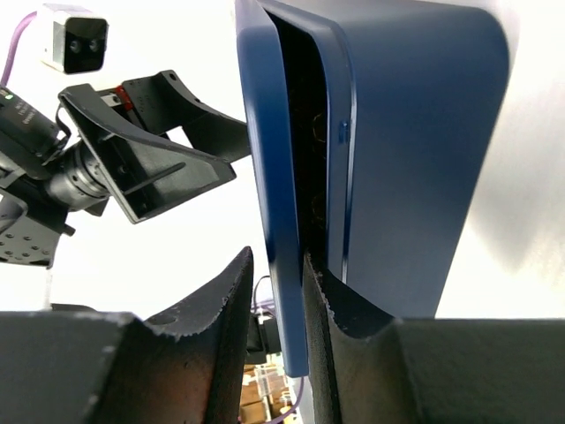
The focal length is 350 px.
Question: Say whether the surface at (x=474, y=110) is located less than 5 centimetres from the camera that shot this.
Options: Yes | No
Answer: No

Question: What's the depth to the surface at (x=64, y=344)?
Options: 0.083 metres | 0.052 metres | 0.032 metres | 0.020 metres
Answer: 0.032 metres

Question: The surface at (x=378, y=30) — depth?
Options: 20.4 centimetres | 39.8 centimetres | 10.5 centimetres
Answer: 10.5 centimetres

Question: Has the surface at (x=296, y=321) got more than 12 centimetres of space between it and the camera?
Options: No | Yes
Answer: Yes

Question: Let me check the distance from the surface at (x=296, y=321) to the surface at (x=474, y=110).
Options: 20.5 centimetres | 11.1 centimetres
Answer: 11.1 centimetres

